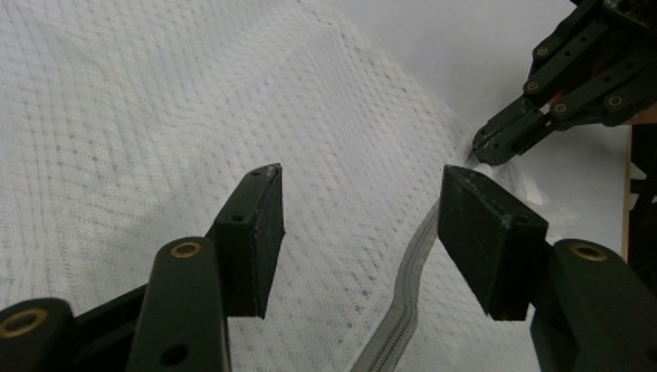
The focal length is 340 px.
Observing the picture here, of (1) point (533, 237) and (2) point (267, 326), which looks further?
(2) point (267, 326)

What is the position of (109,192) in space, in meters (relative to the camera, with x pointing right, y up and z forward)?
(-0.093, -0.003, 0.141)

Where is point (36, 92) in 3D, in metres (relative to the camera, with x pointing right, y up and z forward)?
(-0.130, 0.042, 0.149)

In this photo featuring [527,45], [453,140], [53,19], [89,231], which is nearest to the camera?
[89,231]

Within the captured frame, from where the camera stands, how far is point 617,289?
59 millimetres

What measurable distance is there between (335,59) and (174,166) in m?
0.120

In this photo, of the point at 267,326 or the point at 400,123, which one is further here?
the point at 400,123

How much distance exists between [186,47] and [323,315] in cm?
15.7

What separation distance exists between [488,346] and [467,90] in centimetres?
17.0

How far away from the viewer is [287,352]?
139 mm

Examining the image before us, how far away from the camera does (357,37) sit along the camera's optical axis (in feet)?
0.754

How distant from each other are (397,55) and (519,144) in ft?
0.334

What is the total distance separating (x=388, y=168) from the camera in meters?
0.194

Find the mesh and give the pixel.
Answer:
(154, 117)

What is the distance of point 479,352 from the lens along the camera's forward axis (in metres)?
0.165

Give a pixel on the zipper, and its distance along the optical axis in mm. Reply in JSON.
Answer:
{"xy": [406, 295], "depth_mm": 165}

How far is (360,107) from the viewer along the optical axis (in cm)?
20.7

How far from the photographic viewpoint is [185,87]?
0.567ft

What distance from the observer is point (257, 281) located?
78 millimetres
